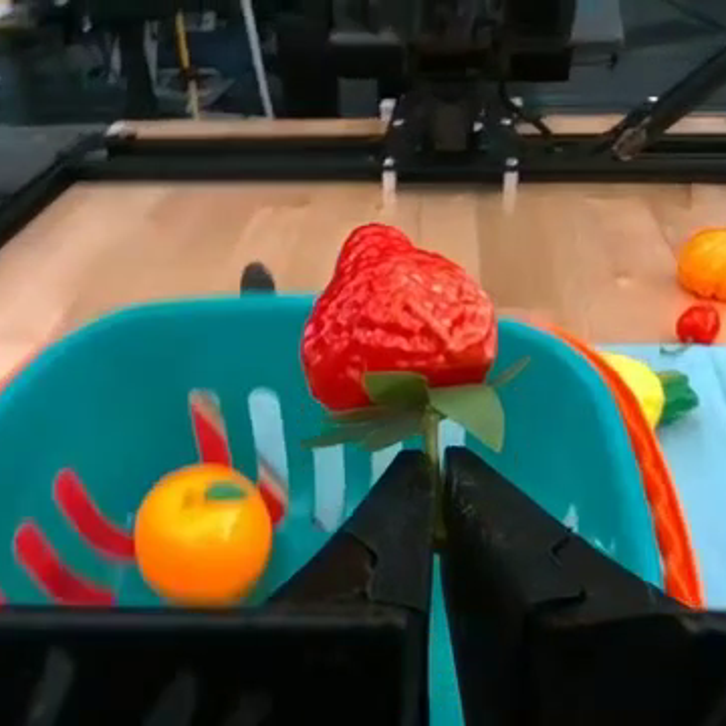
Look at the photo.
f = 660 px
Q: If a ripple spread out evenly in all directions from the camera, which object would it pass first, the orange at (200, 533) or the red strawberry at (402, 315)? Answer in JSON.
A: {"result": "the red strawberry"}
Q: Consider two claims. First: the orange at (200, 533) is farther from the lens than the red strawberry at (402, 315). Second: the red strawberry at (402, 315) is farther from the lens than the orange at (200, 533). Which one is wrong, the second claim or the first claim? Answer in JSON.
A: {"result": "the second claim"}
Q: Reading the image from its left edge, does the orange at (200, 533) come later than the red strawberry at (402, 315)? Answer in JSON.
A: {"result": "no"}
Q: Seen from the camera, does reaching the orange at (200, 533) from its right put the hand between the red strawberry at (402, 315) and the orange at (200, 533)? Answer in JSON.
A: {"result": "yes"}
